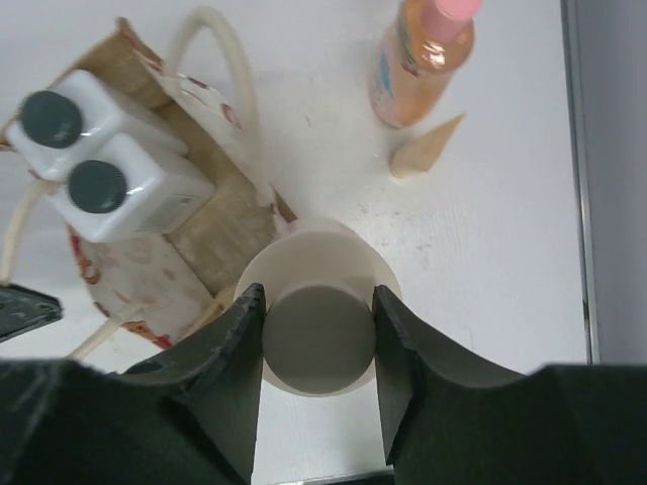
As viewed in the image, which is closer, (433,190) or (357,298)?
(357,298)

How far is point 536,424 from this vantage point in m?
0.043

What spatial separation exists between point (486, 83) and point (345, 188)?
7.70 inches

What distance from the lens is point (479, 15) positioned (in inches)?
16.83

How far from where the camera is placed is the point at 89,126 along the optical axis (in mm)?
267

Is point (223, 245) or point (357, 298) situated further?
point (223, 245)

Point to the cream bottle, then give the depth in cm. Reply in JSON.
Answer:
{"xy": [318, 248], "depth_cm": 14.9}

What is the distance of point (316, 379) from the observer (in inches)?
5.18

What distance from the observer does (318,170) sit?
0.437 m

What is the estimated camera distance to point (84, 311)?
1.454ft

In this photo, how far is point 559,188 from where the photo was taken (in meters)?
0.445

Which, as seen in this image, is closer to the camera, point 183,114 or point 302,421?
point 183,114

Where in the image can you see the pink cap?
(451, 12)

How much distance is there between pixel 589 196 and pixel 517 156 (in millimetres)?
127

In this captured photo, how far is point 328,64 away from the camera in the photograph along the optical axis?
0.427 metres

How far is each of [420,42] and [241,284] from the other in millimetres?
206

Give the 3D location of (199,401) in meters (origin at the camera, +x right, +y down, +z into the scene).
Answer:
(-0.022, 0.027, 0.068)

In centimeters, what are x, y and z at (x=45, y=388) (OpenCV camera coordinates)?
(-2.5, 1.3, 3.5)

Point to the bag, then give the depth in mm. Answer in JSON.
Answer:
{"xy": [217, 227], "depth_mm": 436}

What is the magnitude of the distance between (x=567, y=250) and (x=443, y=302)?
0.514ft
